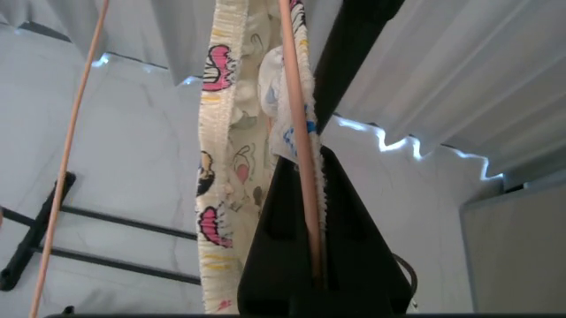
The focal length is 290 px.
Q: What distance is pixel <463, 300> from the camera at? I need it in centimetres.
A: It's 114.7 centimetres away.
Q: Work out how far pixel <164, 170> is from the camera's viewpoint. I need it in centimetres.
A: Roughly 114.0 centimetres from the viewpoint.
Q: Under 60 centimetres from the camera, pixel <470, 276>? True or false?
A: false
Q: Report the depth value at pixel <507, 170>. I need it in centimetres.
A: Somewhere near 132.7 centimetres.
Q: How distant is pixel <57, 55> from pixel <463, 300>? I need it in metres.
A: Roughly 2.029 metres.
